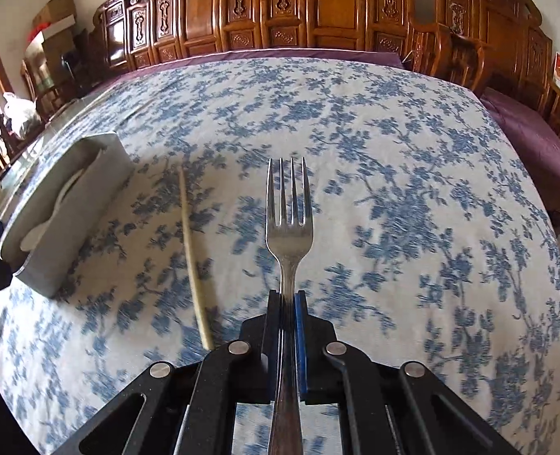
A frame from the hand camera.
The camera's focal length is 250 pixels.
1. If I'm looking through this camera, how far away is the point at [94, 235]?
About 22 cm
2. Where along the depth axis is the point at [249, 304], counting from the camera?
About 17 cm
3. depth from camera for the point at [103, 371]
About 14 cm
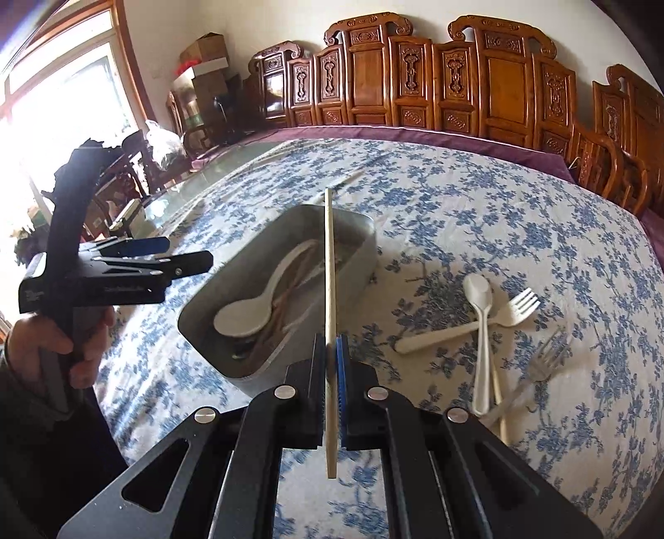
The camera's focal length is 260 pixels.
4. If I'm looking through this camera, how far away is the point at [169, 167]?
About 144 cm
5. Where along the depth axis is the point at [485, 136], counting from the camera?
About 86 cm
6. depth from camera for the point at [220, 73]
About 135 cm
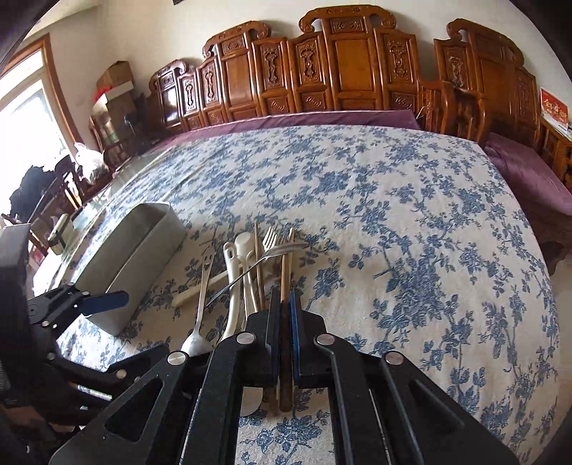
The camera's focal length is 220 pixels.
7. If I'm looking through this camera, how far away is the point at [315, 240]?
About 26 cm
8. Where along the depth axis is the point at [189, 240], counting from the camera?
About 31 cm
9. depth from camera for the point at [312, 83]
About 96 cm
